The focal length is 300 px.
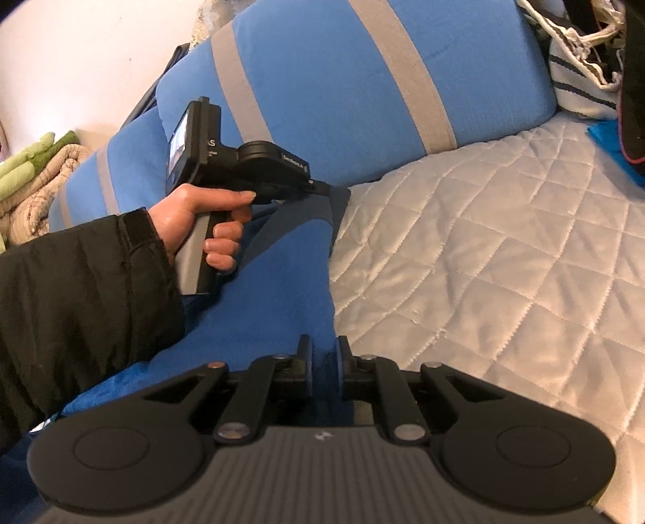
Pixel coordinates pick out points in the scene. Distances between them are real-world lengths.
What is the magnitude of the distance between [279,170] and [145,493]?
23.8 cm

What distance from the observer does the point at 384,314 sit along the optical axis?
0.707 ft

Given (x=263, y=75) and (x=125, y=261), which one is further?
(x=263, y=75)

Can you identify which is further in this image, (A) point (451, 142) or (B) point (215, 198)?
(A) point (451, 142)

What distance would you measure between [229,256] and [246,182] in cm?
6.5

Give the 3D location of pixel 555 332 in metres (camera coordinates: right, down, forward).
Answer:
(0.130, 0.033, 0.128)

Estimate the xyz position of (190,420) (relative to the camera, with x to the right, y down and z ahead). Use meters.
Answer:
(-0.030, 0.033, 0.058)

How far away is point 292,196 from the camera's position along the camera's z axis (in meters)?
0.291

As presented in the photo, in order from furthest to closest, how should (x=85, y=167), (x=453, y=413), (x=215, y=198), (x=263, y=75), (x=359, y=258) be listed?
(x=85, y=167) > (x=263, y=75) > (x=359, y=258) > (x=215, y=198) > (x=453, y=413)

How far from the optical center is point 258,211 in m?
0.345

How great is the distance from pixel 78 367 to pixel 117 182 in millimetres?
455

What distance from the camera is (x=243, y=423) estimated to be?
0.194 ft

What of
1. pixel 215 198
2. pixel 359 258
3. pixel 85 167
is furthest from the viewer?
pixel 85 167

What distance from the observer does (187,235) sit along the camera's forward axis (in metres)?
0.225

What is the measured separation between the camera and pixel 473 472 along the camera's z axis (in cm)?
4.0

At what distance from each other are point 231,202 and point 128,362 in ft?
0.515

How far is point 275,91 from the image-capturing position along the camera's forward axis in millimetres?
337

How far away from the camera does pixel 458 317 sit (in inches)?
6.86

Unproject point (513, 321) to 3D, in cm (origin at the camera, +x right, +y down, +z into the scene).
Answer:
(11.2, 2.8, 14.9)

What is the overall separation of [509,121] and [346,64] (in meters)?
0.209

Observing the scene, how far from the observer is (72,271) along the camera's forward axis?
0.161 meters

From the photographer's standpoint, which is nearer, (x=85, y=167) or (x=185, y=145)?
(x=185, y=145)

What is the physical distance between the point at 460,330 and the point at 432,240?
92 millimetres
